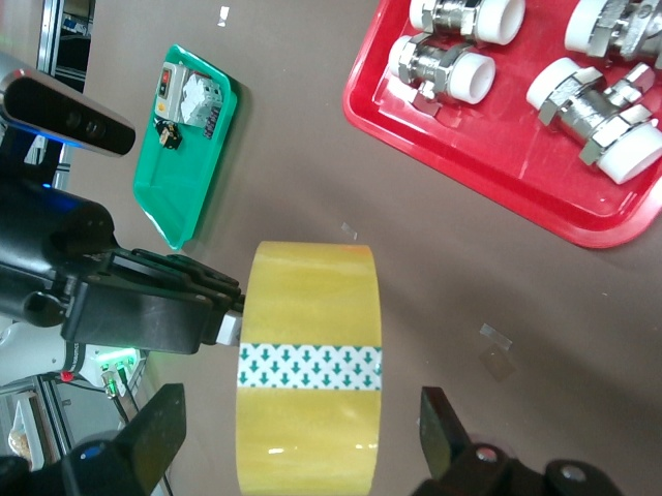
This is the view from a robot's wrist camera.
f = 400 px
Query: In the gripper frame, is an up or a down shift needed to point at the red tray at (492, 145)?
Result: Up.
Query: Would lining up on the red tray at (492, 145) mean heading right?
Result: Yes.
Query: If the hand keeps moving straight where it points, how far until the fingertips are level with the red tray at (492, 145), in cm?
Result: ~23.1 cm.
